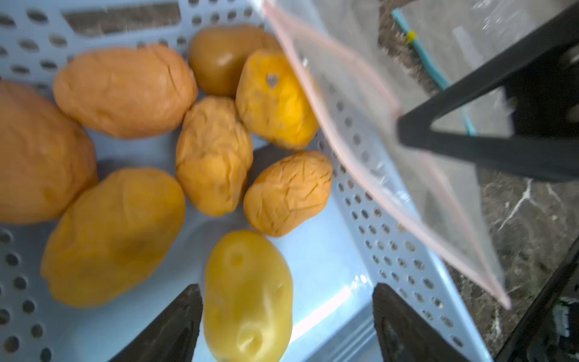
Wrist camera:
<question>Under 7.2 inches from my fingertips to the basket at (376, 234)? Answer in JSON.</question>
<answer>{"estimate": true}</answer>
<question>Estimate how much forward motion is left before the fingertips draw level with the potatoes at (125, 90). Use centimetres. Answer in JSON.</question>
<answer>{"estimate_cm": 8.2}</answer>
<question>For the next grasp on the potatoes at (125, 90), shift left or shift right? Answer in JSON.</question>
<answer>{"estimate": "left"}</answer>
